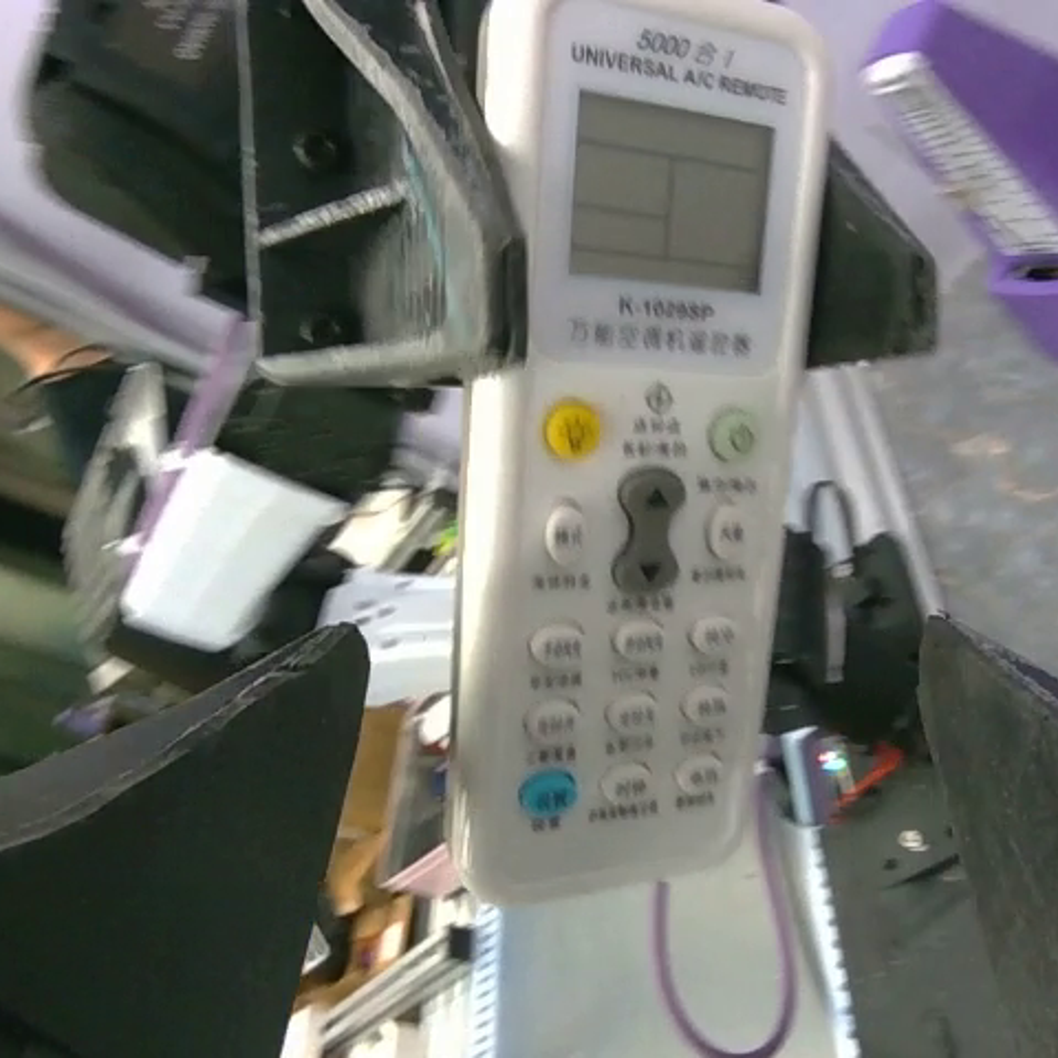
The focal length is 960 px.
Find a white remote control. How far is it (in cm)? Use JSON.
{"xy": [655, 98], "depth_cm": 11.8}
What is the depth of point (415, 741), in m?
0.946
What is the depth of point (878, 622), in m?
0.532
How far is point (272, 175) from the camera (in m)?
0.154
